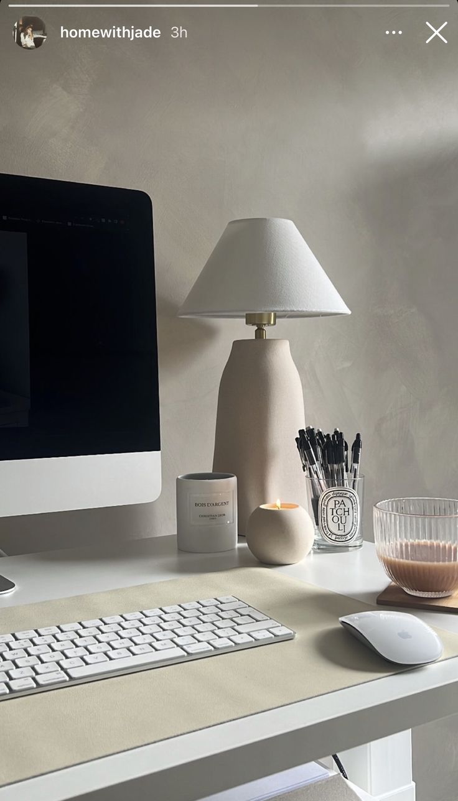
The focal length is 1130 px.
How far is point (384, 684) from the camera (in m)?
1.060
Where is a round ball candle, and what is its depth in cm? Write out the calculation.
Location: (280, 533)
Opposite edges: (246, 533), (313, 533)
Size in pixels = 313 - 246 = 67 px
True size ~ 8.3 cm
Distance = focal length * true size / size in pixels = 1130 * 8.3 / 67 = 140.0 cm
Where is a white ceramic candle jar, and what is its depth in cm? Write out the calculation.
Location: (206, 512)
Opposite edges: (205, 553), (207, 472)
Size in pixels = sqrt((207 - 205)**2 + (553 - 472)**2) = 81 px
True size ~ 10.5 cm
Distance = focal length * true size / size in pixels = 1130 * 10.5 / 81 = 146.5 cm
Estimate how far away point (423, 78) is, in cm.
202.9
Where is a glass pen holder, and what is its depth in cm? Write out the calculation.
Location: (336, 512)
Opposite edges: (332, 479), (340, 550)
Size in pixels = sqrt((340 - 332)**2 + (550 - 479)**2) = 71 px
True size ~ 9.6 cm
Distance = focal length * true size / size in pixels = 1130 * 9.6 / 71 = 152.8 cm
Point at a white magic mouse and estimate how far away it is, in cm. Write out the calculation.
Location: (396, 636)
Opposite edges: (339, 617), (441, 651)
Size in pixels = sqrt((441 - 339)**2 + (651 - 617)**2) = 108 px
True size ~ 10.5 cm
Distance = focal length * true size / size in pixels = 1130 * 10.5 / 108 = 109.9 cm
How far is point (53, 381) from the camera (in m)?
1.384
